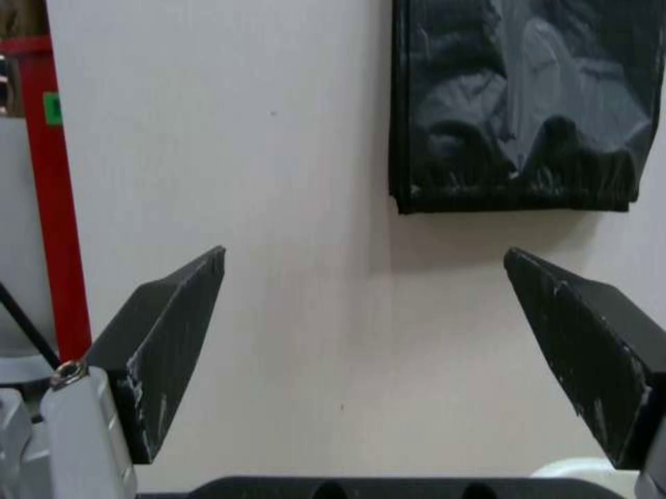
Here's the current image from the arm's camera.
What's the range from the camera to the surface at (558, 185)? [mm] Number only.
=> 383
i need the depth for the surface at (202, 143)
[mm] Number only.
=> 441
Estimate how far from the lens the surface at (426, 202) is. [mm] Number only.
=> 372
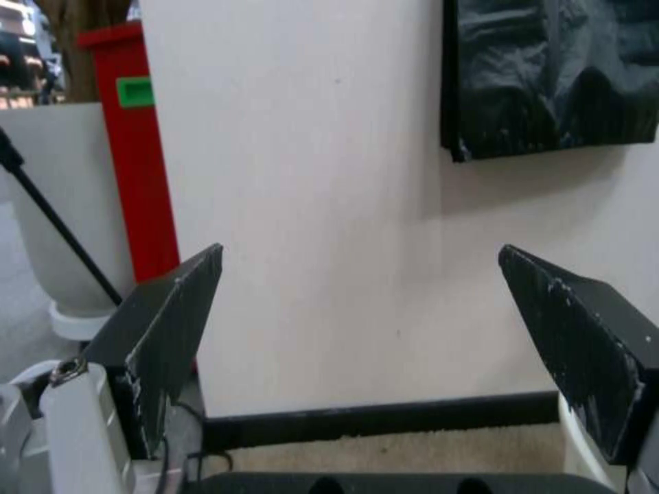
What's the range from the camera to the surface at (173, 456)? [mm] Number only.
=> 627
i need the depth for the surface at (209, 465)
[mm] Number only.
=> 608
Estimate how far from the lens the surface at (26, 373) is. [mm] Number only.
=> 817
